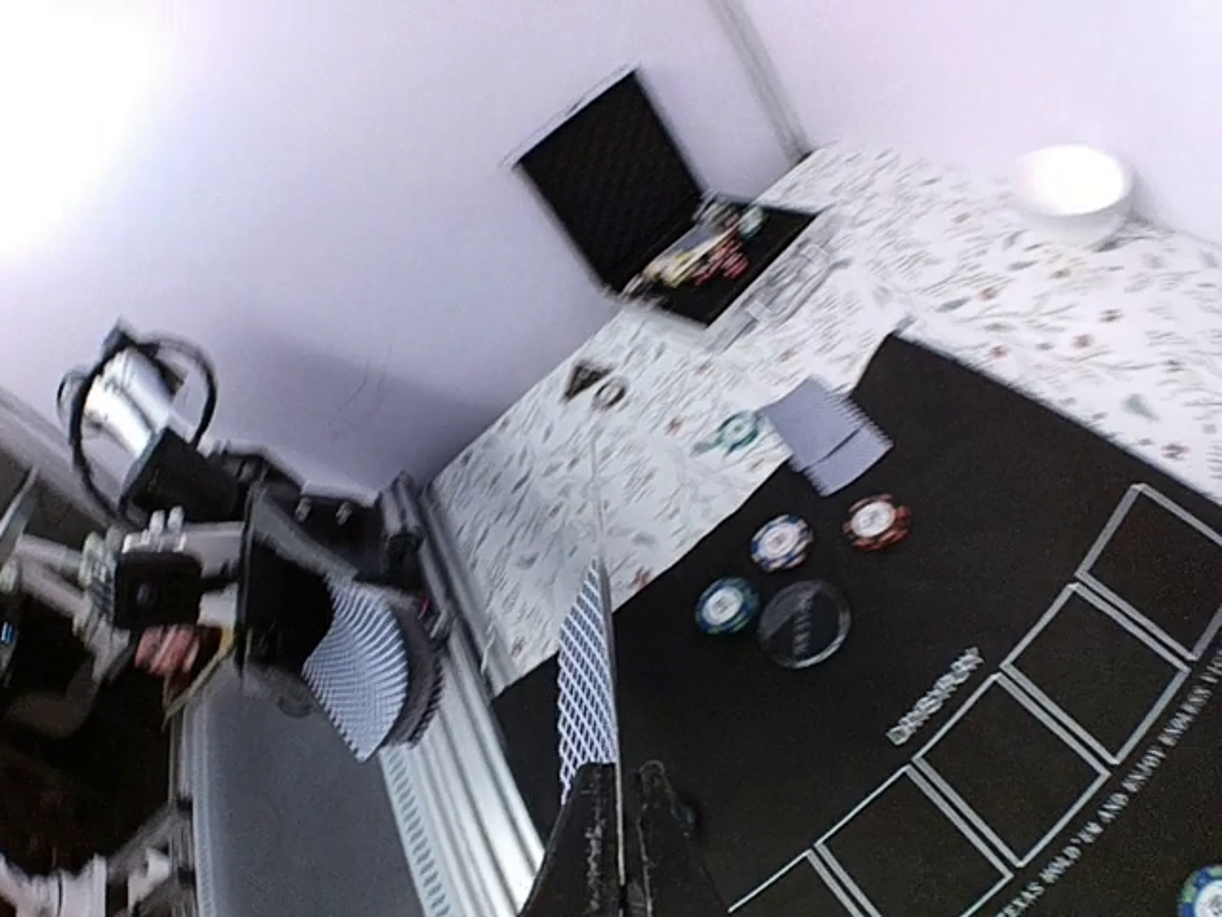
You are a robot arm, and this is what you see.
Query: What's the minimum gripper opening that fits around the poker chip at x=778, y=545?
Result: Just about 4.5cm.
